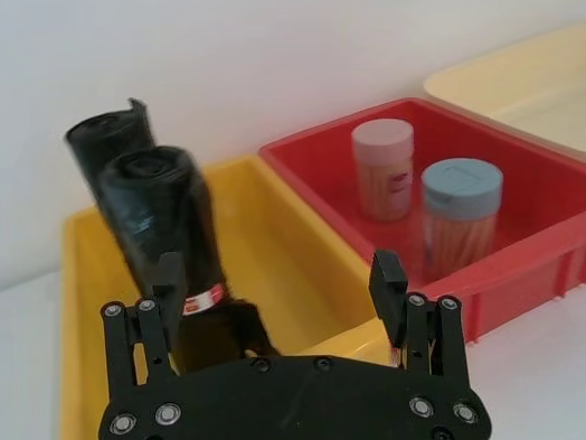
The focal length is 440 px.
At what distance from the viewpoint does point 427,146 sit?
44.6cm

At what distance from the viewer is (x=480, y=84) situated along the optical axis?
0.538 meters

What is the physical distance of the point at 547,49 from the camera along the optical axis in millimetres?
560

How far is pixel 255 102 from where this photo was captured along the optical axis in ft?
1.488

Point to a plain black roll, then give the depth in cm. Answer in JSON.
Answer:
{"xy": [102, 144], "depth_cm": 24.7}

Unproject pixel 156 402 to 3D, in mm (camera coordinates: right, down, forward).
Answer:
(-33, 43, 102)

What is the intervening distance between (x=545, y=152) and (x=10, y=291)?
50.3 centimetres

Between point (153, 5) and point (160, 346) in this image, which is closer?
point (160, 346)

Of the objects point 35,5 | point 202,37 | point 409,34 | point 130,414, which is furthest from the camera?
point 409,34

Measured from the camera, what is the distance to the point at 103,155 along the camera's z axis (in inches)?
9.79

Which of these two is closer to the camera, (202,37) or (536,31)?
(202,37)

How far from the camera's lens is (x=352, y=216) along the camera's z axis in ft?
1.457

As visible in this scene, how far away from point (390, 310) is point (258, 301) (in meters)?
0.225

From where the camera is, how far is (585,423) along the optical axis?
0.252 m

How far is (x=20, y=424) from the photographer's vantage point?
0.308 meters

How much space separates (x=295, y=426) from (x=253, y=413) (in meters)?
0.010

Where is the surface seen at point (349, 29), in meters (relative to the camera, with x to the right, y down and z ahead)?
(0.059, -0.200, 0.466)

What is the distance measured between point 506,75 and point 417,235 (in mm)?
277
